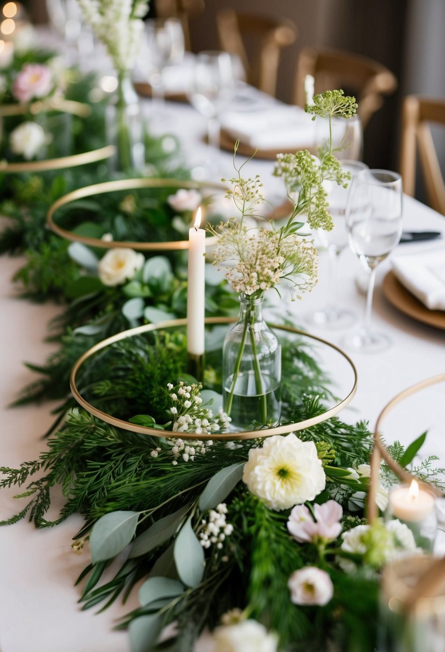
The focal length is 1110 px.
<question>the glass bud vase located at [251, 369] how wide
Answer in m. Number only.</question>
<answer>0.057</answer>
<question>Determine the distance from the folded white napkin located at [271, 127] to the glass bud vase located at [251, 369]. Answer in m. Number only.</question>
<answer>1.093</answer>
<question>How long is the gold ring stand located at [212, 434], as best you can tell (m)? Number only.</question>
<answer>0.264</answer>
<question>How far does the camera sit from the wine glass located at [373, 238] (m)? Number only.</question>
<answer>1.258</answer>
<question>Compute the real length of the glass bud vase located at [251, 369]. Answer in m. Number only.</question>
<answer>0.133</answer>
